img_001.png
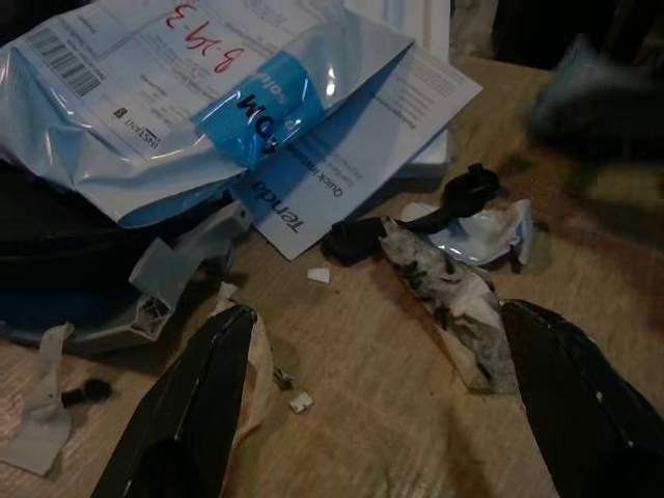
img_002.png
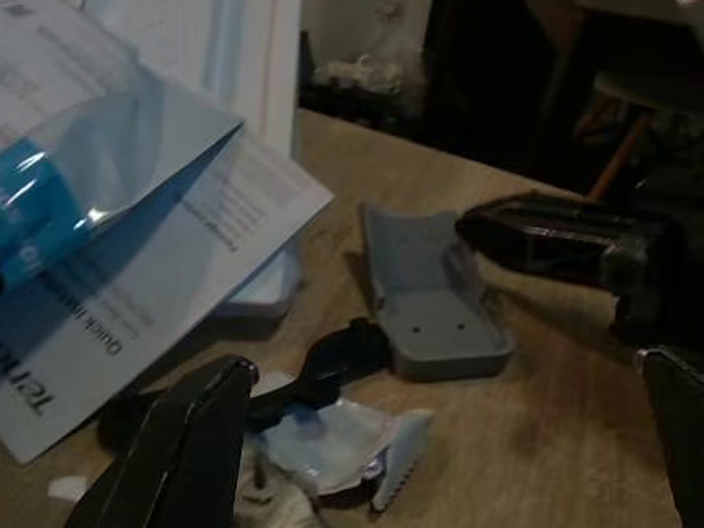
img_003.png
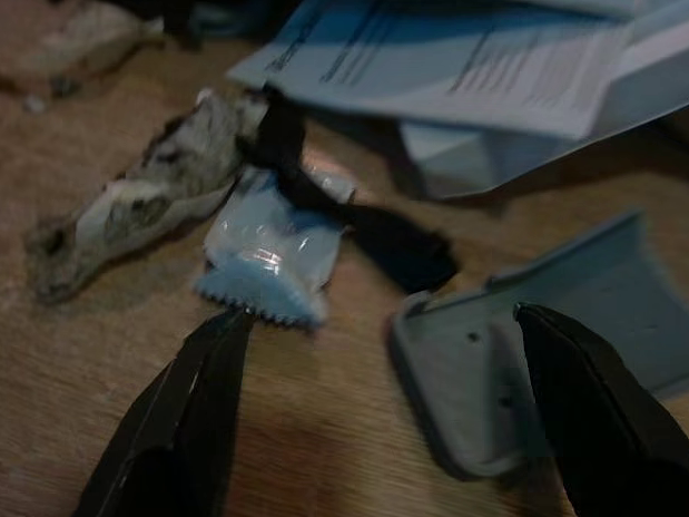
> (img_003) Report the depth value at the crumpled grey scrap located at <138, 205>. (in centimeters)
12.0
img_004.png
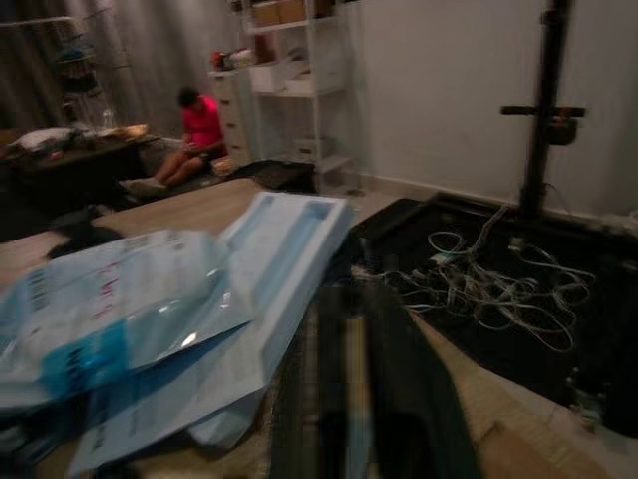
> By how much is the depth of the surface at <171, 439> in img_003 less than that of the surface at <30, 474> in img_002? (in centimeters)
13.4
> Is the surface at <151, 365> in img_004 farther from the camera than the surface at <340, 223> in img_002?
Nope
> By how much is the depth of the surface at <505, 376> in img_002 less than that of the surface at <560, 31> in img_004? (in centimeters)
92.0
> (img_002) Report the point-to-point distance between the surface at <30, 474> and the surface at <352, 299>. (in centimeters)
13.1
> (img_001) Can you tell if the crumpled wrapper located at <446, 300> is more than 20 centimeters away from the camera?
Nope
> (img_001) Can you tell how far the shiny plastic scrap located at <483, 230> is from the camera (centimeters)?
20.3
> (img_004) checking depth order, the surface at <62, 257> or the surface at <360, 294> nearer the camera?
surface at <360, 294>
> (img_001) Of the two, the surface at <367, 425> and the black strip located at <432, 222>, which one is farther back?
black strip located at <432, 222>
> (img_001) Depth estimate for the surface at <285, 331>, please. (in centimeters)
17.4
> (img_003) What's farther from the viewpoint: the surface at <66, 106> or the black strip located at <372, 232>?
surface at <66, 106>
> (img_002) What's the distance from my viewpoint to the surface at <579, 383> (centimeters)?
25.4
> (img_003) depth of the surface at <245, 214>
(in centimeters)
13.6
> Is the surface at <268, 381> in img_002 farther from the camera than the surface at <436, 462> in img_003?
Yep
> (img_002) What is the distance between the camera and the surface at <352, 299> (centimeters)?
27.6
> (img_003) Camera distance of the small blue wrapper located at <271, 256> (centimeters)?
12.7
